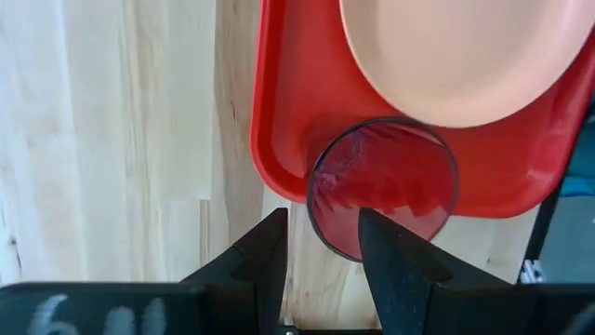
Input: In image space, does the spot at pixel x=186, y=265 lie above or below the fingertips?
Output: Below
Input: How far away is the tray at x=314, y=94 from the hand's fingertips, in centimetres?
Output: About 22.5 cm
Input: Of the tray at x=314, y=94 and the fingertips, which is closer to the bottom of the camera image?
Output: The fingertips
